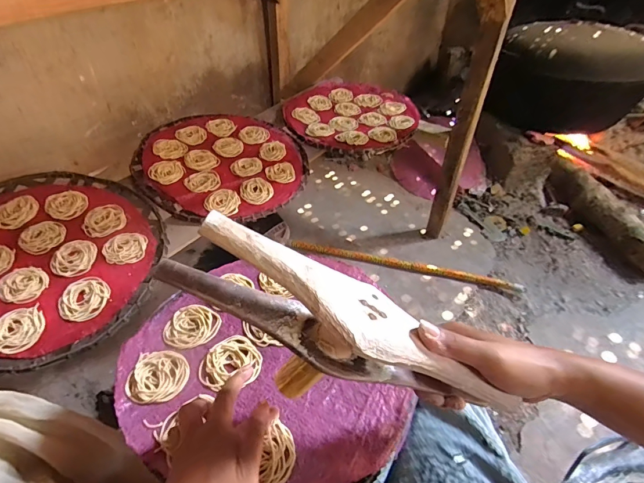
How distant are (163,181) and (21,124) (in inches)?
14.08

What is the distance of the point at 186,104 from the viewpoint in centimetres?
106.1

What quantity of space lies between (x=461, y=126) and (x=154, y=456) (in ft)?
3.092

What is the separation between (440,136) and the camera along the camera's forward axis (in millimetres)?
1013

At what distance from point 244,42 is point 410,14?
915 millimetres

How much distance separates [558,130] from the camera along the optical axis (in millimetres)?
1321

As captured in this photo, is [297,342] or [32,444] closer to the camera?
[297,342]

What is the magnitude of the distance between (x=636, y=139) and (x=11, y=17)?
1889 millimetres

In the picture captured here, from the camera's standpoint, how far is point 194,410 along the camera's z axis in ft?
1.161

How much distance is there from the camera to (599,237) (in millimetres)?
1256

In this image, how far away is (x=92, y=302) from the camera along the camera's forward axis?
0.559 m

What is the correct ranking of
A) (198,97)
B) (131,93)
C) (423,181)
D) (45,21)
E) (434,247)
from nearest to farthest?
(45,21) < (131,93) < (198,97) < (434,247) < (423,181)

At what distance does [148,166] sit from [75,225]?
198mm

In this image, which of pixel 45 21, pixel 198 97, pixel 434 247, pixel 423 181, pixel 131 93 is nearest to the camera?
pixel 45 21

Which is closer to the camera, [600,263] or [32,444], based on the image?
[32,444]

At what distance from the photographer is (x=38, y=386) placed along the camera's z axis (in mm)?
814

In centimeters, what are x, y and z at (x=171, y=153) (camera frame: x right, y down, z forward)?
(-34.5, -20.0, 83.2)

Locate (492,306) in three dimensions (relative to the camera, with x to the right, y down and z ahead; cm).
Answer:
(43.7, 17.0, 103.4)

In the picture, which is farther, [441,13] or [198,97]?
[441,13]

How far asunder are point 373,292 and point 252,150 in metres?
0.661

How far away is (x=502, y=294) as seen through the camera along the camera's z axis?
106.6 cm

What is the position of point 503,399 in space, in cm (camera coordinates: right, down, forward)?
(14.5, 12.8, 32.1)

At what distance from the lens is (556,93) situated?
3.865 ft
